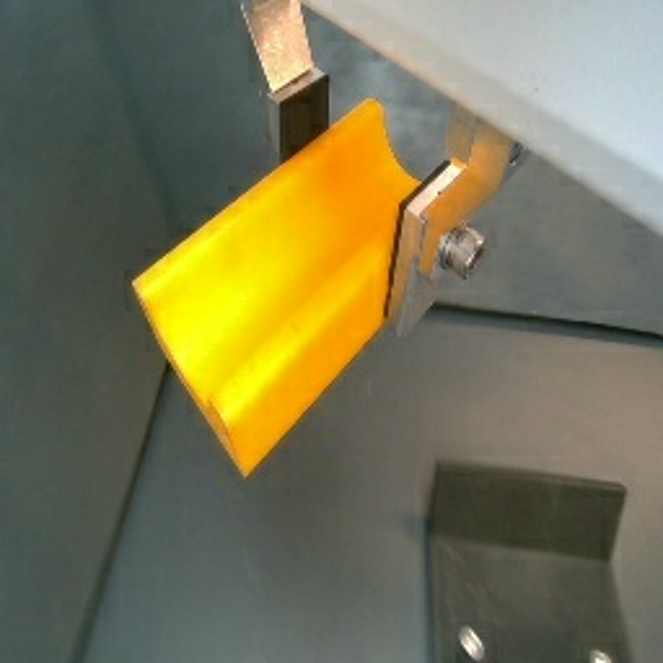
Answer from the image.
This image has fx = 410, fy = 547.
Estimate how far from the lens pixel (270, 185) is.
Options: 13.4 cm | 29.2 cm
13.4 cm
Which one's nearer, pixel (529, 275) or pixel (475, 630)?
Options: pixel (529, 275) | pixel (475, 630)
pixel (475, 630)
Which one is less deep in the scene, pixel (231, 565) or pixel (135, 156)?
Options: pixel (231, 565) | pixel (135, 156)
pixel (231, 565)
